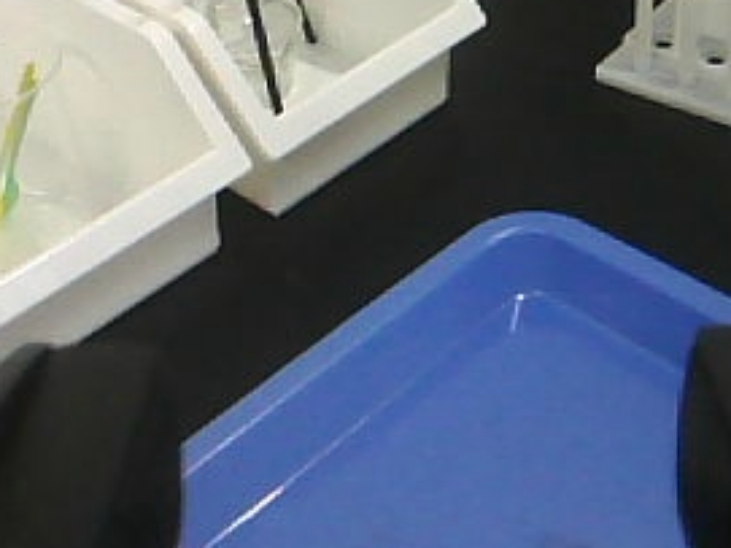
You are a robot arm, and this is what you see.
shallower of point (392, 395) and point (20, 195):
point (392, 395)
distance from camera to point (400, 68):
66.0 cm
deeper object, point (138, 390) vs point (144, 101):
point (144, 101)
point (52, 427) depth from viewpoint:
11.4 cm
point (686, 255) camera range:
62.0 cm
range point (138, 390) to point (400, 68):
55.5 cm
